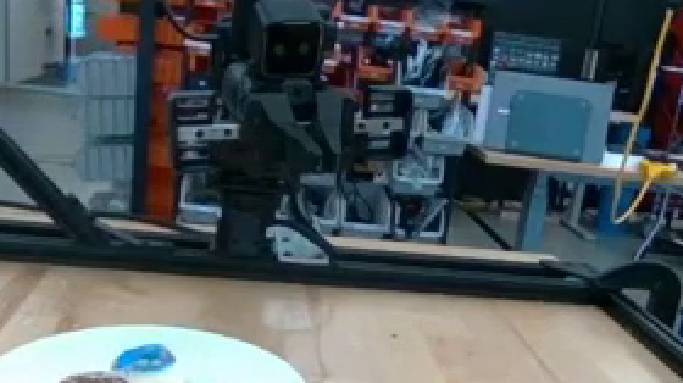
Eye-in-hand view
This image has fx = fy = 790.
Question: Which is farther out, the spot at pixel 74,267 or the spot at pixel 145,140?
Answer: spot at pixel 145,140

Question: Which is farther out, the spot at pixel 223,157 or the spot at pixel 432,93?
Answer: spot at pixel 432,93

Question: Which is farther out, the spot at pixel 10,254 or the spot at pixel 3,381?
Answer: spot at pixel 10,254

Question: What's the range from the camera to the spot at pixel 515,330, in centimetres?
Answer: 70.9

